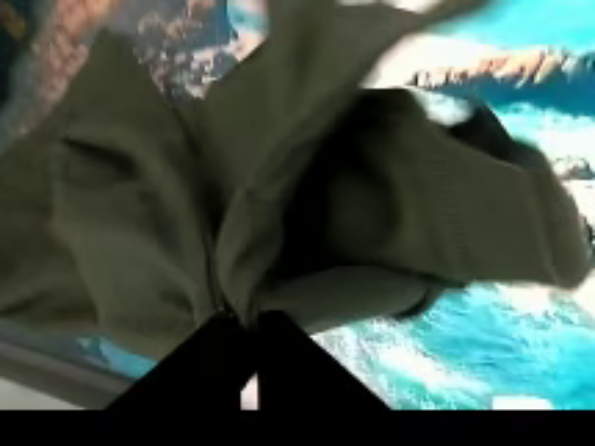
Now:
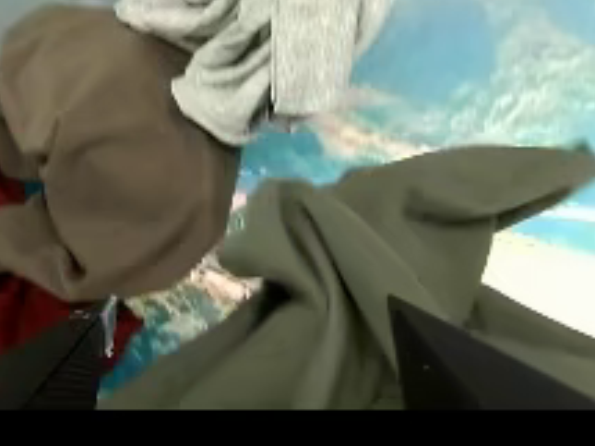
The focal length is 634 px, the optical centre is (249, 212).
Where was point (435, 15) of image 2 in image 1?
out of view
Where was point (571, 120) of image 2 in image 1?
out of view
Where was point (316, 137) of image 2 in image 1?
out of view
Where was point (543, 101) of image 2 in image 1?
out of view
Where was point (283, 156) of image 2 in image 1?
out of view
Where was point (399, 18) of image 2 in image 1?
out of view
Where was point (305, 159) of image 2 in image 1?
out of view
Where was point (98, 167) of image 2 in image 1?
out of view
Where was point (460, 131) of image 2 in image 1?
out of view
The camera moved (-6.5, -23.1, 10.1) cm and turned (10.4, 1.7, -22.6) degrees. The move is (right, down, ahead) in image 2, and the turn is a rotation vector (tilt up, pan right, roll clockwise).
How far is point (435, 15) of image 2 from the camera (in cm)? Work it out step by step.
Same point in image 1: out of view, so can't triangulate
Estimated depth ~ 46.4 cm
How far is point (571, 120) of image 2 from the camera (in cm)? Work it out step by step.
Same point in image 1: out of view, so can't triangulate
Estimated depth ~ 40.0 cm
